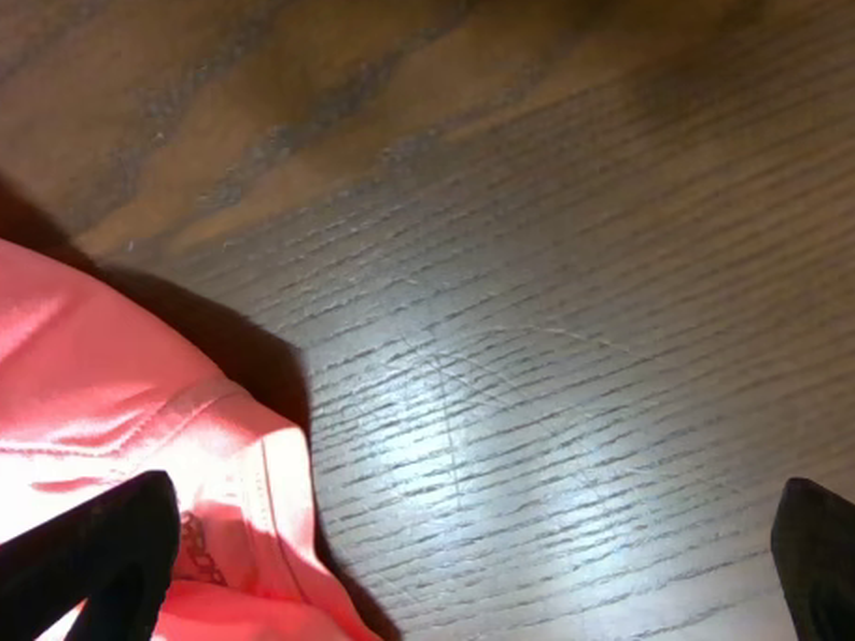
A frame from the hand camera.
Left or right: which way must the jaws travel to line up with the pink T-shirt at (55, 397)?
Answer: Should be left.
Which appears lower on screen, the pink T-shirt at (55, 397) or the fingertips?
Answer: The fingertips are lower in the frame.
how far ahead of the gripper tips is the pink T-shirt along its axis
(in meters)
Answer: About 0.043 metres.
